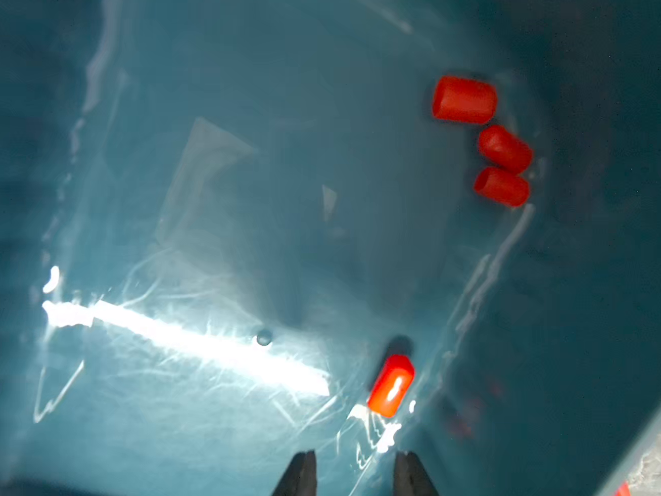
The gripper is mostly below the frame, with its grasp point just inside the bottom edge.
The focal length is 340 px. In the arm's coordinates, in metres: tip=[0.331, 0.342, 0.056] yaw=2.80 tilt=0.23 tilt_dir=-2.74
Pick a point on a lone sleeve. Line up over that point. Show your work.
Lone sleeve: pixel (391, 385)
Spot straight below the gripper: (336, 384)
Offset right in the picture ≈ 0.021 m
Offset up in the picture ≈ 0.002 m
Picture right, in the arm's axes = (cos(yaw), sin(yaw)) = (cos(2.80), sin(2.80)) = (-0.942, 0.335)
Picture up, in the arm's axes = (-sin(yaw), cos(yaw)) = (-0.335, -0.942)
Move = offset right * picture right + offset up * picture up = 0.021 * (-0.942, 0.335) + 0.002 * (-0.335, -0.942) = (-0.020, 0.005) m
Target = tip + move = (0.331, 0.342) + (-0.020, 0.005) = (0.311, 0.347) m
Distance to move = sqrt((-0.020)^2 + 0.005^2) = 0.021 m
Lined up before moving (within 0.02 m)? 0.021 >= 0.02, so no
